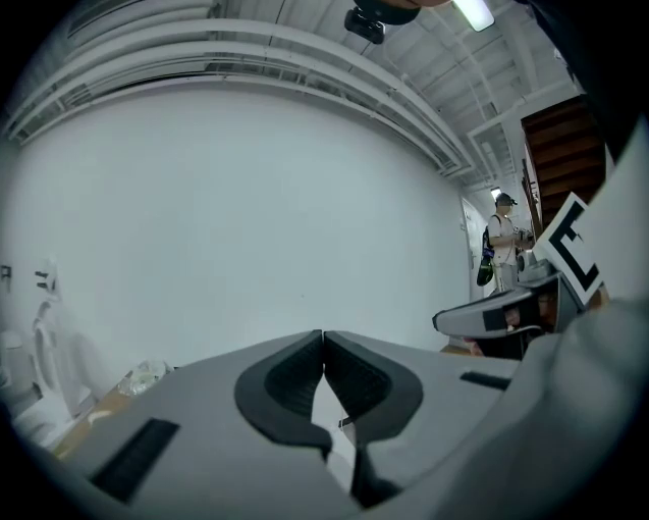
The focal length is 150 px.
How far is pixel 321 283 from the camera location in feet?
2.764

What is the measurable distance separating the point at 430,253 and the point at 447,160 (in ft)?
5.320

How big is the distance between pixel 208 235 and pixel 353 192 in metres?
0.915

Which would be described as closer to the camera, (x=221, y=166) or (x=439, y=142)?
(x=221, y=166)

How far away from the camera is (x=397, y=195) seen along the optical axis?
1239mm

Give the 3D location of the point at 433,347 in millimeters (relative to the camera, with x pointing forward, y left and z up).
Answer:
(1338, -1183, -951)

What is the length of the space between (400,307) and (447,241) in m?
1.265

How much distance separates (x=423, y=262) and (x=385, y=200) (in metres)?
0.696

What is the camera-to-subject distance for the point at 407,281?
117.6cm

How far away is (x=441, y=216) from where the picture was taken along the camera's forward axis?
1.637 m

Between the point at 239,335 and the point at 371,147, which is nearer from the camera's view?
the point at 239,335

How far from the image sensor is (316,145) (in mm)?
918

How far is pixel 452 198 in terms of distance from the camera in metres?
1.977

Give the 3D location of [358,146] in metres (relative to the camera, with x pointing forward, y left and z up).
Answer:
(1.096, -0.284, 0.954)

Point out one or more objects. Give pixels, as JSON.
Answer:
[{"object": "person", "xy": [503, 238]}]

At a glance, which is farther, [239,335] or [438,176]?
[438,176]

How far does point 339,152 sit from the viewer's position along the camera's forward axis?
1001 mm

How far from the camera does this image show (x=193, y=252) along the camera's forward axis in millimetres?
577
